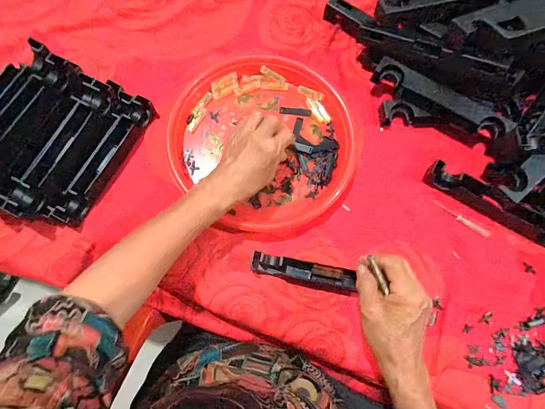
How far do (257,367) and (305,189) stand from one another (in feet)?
0.788

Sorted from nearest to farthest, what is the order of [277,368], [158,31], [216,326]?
[277,368] → [216,326] → [158,31]

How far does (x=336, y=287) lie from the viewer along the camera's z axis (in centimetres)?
43.1

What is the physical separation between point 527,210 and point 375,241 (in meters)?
0.207

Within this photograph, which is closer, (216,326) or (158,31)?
(216,326)

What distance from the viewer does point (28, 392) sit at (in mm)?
212

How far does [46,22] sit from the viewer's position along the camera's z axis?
51.2 centimetres

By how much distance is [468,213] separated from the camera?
0.474 m

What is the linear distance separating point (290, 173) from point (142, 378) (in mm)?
367

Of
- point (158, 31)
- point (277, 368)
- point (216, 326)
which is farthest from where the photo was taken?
point (158, 31)

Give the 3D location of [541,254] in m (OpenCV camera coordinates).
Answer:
(0.360, 0.068, 0.466)

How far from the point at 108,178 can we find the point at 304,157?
0.271m

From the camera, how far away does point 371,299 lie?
34.1cm

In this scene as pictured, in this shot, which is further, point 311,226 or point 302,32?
point 302,32

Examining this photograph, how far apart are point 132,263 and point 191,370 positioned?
0.169 m

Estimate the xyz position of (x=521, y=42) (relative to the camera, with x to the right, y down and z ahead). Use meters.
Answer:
(0.305, -0.198, 0.436)

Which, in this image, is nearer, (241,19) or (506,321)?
(506,321)

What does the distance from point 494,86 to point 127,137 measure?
0.494 metres

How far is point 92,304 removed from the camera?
0.293m

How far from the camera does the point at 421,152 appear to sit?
1.639 ft

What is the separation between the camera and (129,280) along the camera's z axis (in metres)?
0.325

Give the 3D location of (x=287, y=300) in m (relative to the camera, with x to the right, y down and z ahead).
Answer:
(0.018, 0.125, 0.427)

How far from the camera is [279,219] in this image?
45.3 cm
